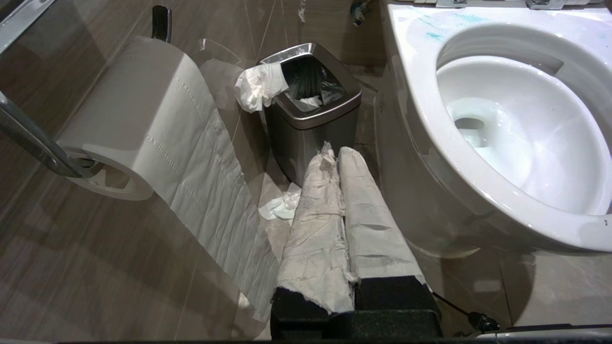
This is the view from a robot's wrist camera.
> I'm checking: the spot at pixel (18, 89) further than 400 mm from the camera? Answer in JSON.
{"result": false}
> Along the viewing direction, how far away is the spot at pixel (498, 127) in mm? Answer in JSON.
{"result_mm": 651}
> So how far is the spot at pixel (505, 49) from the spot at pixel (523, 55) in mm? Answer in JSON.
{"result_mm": 35}
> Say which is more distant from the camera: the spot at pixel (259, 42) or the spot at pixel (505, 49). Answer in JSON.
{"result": "spot at pixel (259, 42)"}
